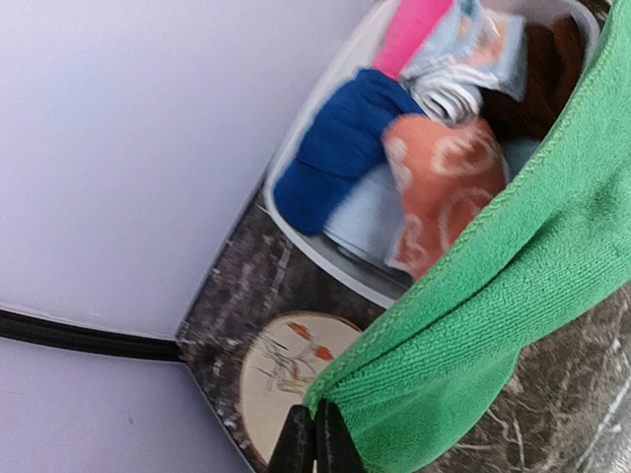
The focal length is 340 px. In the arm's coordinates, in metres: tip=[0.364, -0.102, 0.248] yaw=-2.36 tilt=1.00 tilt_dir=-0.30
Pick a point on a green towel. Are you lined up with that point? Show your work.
Green towel: pixel (395, 389)
Where the gripper would land if it went straight down: (469, 379)
Error right in the image ≈ 0.021 m (measured in the arm's xy plane; from this camera angle, the point appears left of the landing spot)
Error up in the image ≈ 0.007 m (measured in the arm's xy plane; from this camera angle, the point appears below the landing spot)
Image right, in the arm's axes = (cos(yaw), sin(yaw)) = (cos(-2.36), sin(-2.36)) = (-0.710, -0.704)
Image up, in the arm's axes = (-sin(yaw), cos(yaw)) = (0.704, -0.710)
Move = error right · image right + error up · image up = 0.021 · (-0.710, -0.704) + 0.007 · (0.704, -0.710) = (-0.010, -0.020) m
New position = tip + move = (0.364, -0.102) + (-0.010, -0.020) = (0.354, -0.122) m
Distance to move = √((-0.010)² + (-0.020)²) = 0.022 m
Lined up (within 0.02 m)? 0.022 ≥ 0.02, so no
